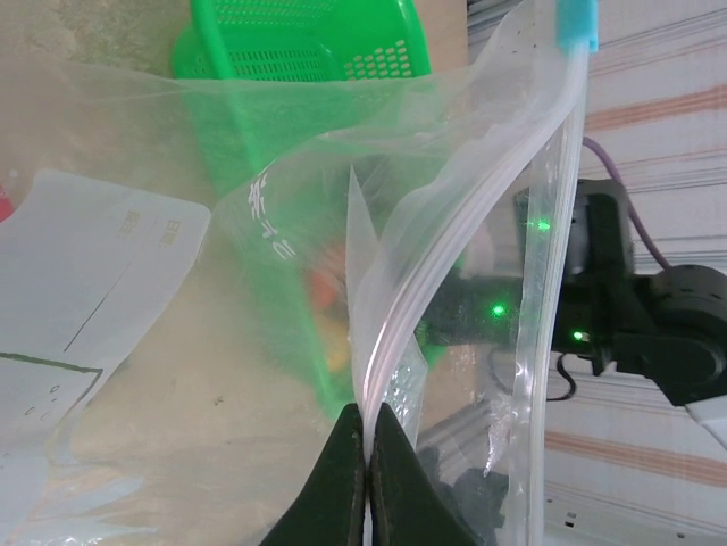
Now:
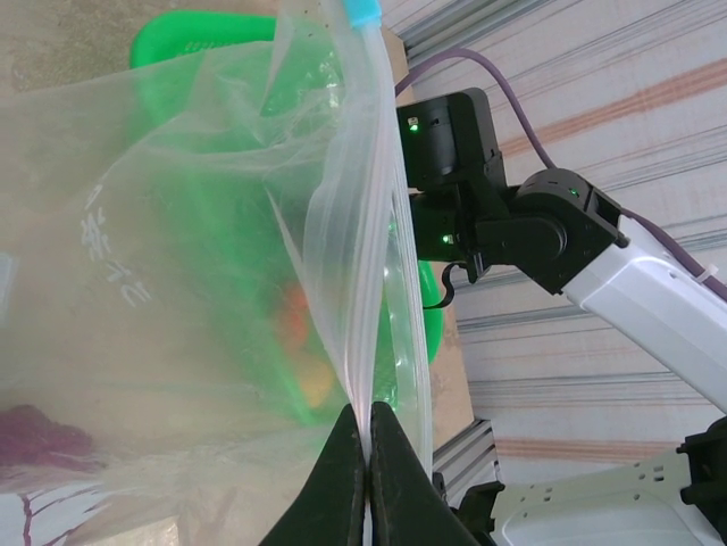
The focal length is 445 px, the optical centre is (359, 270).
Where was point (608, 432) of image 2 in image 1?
[609, 432]
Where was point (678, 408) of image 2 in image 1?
[686, 421]
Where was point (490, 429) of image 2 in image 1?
[489, 411]
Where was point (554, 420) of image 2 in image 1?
[557, 412]
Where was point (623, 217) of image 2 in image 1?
moved
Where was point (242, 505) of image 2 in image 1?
[249, 458]
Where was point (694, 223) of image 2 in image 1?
out of view
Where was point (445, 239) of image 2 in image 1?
moved
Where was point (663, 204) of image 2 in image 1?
[716, 212]
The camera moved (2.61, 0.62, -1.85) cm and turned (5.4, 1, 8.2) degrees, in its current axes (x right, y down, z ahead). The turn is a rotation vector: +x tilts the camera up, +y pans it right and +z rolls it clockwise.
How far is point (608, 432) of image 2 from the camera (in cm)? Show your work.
Same point in image 1: (609, 432)
Lens distortion: small
Corrected for the turn = (609, 432) rotated by (-5.4, -1, -8.2) degrees = (632, 441)
Disparity in x = 632 - 608 = 24 px
Pixels from centre = 632 - 359 = 273 px
Depth = (focal length × move right - pixels from centre × move ahead) / disparity = (445 × 2.61 - 273 × (-1.85)) / 24 = (1161.45 - (-505.05)) / 24 = 1666.5 / 24 = 69.4 cm
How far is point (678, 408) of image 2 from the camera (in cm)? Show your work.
Same point in image 1: (686, 421)
Lens distortion: small
Corrected for the turn = (686, 421) rotated by (-5.4, -1, -8.2) degrees = (706, 417)
Disparity in x = 706 - 678 = 28 px
Pixels from centre = 706 - 359 = 347 px
Depth = (focal length × move right - pixels from centre × move ahead) / disparity = (445 × 2.61 - 347 × (-1.85)) / 28 = (1161.45 - (-641.95)) / 28 = 1803.4 / 28 = 64.4 cm
